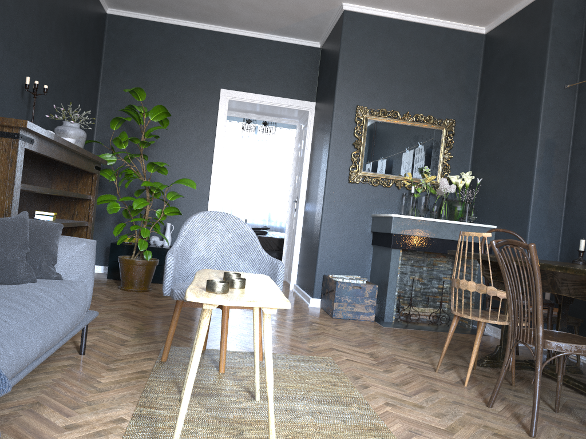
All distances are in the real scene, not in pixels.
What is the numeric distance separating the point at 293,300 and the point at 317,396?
2899 millimetres

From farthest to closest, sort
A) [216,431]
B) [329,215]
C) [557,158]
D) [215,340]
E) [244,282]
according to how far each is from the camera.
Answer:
[329,215], [557,158], [215,340], [216,431], [244,282]

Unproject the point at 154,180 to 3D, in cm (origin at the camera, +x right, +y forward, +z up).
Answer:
(-161, 588, 54)

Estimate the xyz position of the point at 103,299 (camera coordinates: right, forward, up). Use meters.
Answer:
(-1.56, 4.19, -0.59)

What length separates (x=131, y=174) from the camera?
16.0 ft

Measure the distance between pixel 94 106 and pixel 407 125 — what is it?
3434 mm

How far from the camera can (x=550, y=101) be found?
4154 mm

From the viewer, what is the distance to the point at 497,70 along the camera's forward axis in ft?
16.1

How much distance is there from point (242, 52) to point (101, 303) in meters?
3.46

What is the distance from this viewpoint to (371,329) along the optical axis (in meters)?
4.13

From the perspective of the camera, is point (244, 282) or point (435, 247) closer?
point (244, 282)

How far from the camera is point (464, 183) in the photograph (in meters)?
4.96

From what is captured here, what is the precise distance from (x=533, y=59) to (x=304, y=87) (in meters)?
2.62

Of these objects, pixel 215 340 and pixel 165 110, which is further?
pixel 165 110

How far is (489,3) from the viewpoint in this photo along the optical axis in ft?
15.3

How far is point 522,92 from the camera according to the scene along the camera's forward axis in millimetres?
4449

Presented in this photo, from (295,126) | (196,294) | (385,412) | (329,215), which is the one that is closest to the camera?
(196,294)

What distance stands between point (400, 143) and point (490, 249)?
1.35m

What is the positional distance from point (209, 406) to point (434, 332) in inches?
107

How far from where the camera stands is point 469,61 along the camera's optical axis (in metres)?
5.21

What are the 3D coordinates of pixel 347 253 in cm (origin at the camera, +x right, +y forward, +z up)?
(54, 506, -26)

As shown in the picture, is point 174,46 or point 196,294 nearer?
point 196,294

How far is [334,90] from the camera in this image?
506 cm
